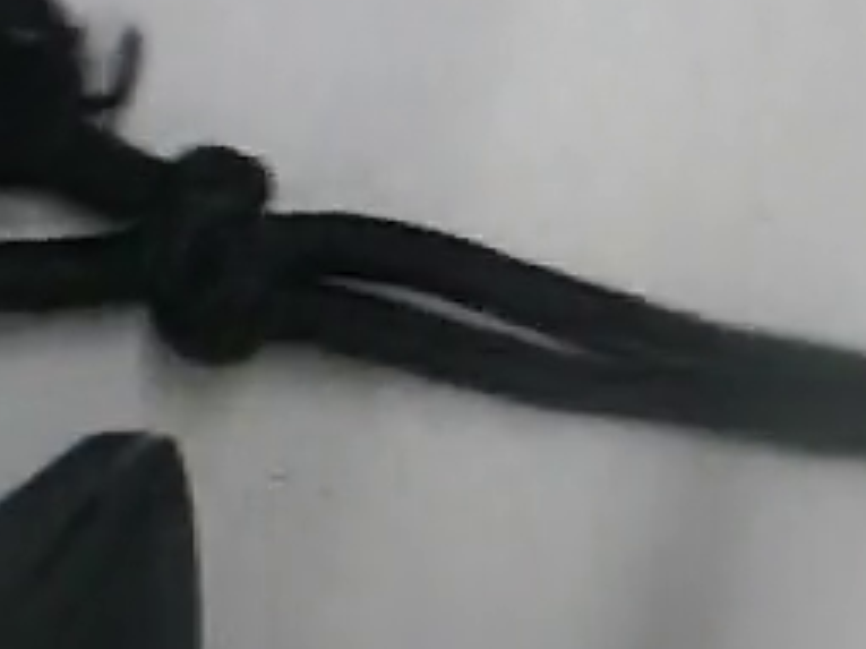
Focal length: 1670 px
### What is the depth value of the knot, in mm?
about 174 millimetres

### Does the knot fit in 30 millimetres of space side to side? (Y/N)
Y

